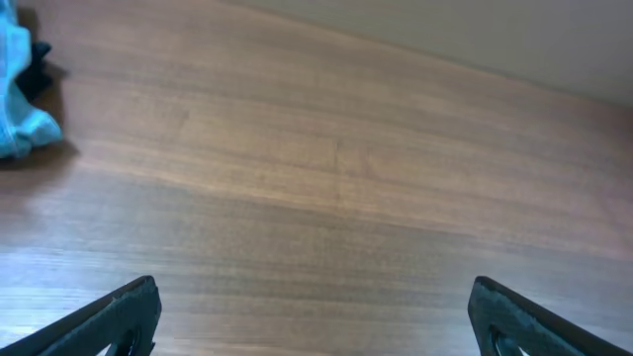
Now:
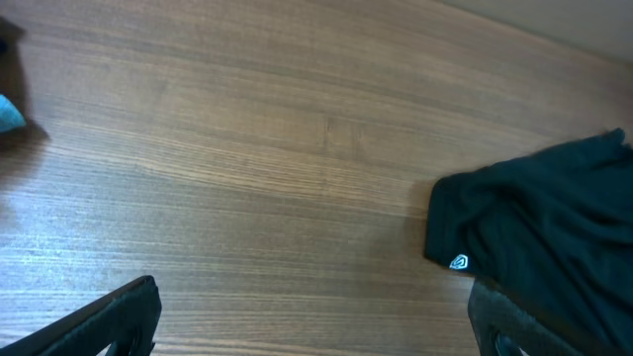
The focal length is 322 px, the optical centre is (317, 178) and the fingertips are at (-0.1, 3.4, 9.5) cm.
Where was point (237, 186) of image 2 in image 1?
[255, 198]
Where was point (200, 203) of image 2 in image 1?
[218, 212]
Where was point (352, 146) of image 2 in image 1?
[362, 166]
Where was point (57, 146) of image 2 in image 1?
[87, 161]
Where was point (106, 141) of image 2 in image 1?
[132, 158]
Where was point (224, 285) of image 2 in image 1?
[242, 289]
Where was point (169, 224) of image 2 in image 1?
[188, 231]
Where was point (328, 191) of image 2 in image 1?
[343, 204]
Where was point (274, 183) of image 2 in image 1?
[290, 196]
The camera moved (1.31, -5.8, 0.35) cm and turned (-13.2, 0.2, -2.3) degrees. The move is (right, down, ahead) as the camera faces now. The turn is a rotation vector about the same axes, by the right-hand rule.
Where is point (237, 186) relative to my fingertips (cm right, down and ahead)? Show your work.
Match in image 1: (255, 198)
Lens distortion: small
Without the rotation = (255, 198) rotated by (13.2, -0.2, 2.3) degrees = (254, 121)
Shift in y = 121 - 186 = -65 px
Pixels from centre = 121 - 178 = -57 px
Depth = (focal length · move down - pixels from centre · move ahead) / shift = (322 · (-5.8) - (-57) · 0.35) / (-65) = (-1867.6 - (-19.95)) / (-65) = -1847.65 / (-65) = 28.4 cm
Right of the camera = (x - centre x) · depth / focal length = (237 - 317) · 28.4 / 322 = -7.1 cm
Down from the camera = (y - centre y) · depth / focal length = (186 - 178) · 28.4 / 322 = 0.7 cm
From the fingertips = (right, down, depth) - fingertips = (-7.1, 0.7, 28.4) - (-0.1, 3.4, 9.5) = (-7.0, -2.7, 18.9) cm
Would the fingertips close on that exact spot? no
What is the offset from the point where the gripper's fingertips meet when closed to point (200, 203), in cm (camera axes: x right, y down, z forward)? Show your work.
Match in image 1: (218, 212)
Lens distortion: small
Without the rotation = (218, 212) rotated by (13.2, -0.2, 2.3) degrees = (217, 133)
Shift in y = 133 - 203 = -70 px
Pixels from centre = 133 - 178 = -45 px
Depth = (focal length · move down - pixels from centre · move ahead) / shift = (322 · (-5.8) - (-45) · 0.35) / (-70) = (-1867.6 - (-15.75)) / (-70) = -1851.85 / (-70) = 26.5 cm
Right of the camera = (x - centre x) · depth / focal length = (200 - 317) · 26.5 / 322 = -9.6 cm
Down from the camera = (y - centre y) · depth / focal length = (203 - 178) · 26.5 / 322 = 2.1 cm
From the fingertips = (right, down, depth) - fingertips = (-9.6, 2.1, 26.5) - (-0.1, 3.4, 9.5) = (-9.5, -1.3, 17.0) cm
Would the fingertips close on that exact spot? no
